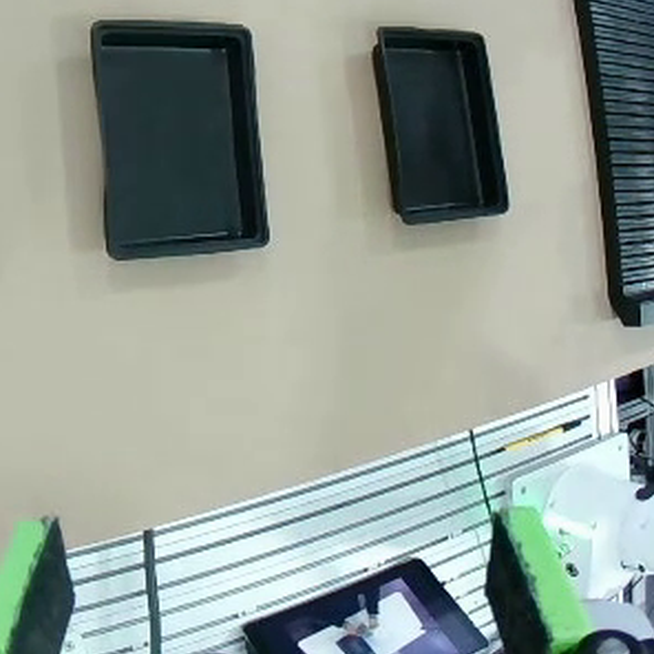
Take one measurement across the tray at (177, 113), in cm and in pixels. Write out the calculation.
True size ≈ 13.2 cm
Opposite edges: (102, 142), (257, 130)
Size in pixels = √((257 − 102)² + (142 − 130)²) = 155 px
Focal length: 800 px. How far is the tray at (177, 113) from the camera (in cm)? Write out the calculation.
Depth = focal length × true size / size in pixels = 800 × 13.2 / 155 = 68.1 cm
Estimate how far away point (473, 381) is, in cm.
80.3
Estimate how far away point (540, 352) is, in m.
0.850
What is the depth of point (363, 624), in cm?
83.8
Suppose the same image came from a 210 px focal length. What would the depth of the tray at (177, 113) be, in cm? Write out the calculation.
Depth = focal length × true size / size in pixels = 210 × 13.2 / 155 = 17.9 cm
